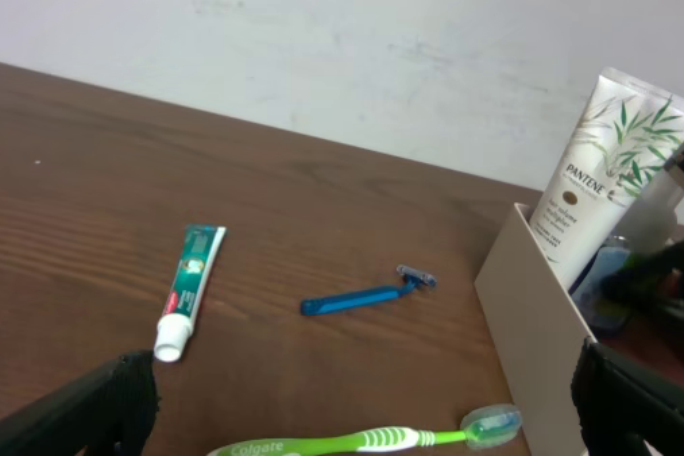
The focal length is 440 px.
Input: If I crop a thin strip at a time from the right side, which of the toothpaste tube at (192, 288) or the blue razor at (367, 296) stays in the picture longer?
A: the blue razor
B: the toothpaste tube
Output: B
Input: Filling the blank in 'the blue razor at (367, 296) is to the ___ of the toothpaste tube at (192, 288)', which word makes it false, right or left?
A: left
B: right
Output: A
